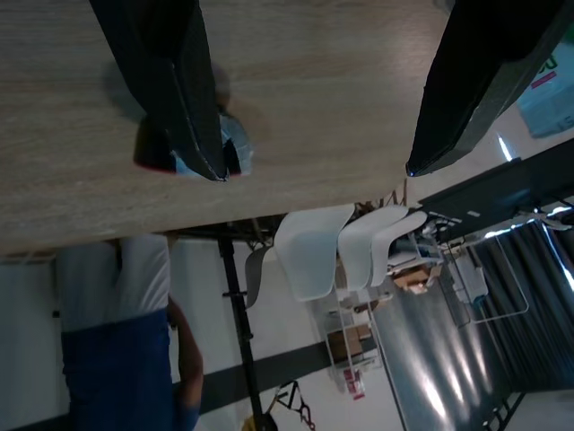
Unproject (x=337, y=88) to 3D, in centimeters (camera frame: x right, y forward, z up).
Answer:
(5.5, 36.6, 13.4)

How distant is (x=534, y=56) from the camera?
0.07m

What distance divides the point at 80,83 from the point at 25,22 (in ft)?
0.19

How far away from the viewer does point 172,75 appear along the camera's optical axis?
2.72 inches

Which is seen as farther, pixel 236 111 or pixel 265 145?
pixel 265 145

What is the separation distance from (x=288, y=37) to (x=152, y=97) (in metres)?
0.24

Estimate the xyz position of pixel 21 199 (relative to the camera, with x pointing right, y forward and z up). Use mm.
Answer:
(-311, 414, 21)

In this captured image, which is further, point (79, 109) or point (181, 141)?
point (79, 109)

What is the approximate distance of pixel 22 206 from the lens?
16.97 inches

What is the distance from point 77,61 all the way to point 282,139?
235 millimetres

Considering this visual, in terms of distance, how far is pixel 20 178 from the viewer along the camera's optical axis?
372 millimetres

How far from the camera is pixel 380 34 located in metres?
0.31

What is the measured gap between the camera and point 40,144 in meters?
0.33

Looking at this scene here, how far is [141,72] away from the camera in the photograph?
2.73 inches

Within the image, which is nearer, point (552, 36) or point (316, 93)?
point (552, 36)

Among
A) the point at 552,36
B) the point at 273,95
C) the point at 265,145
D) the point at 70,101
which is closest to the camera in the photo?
the point at 552,36

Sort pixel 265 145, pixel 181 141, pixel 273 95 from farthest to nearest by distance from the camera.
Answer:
1. pixel 265 145
2. pixel 273 95
3. pixel 181 141

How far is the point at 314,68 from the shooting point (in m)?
0.33

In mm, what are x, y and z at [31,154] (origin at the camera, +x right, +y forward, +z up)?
(-245, 340, 61)

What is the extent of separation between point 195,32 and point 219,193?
47.0cm

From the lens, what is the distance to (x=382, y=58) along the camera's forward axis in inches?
13.34

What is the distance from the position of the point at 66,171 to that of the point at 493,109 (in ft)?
1.37

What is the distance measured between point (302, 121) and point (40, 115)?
0.834ft
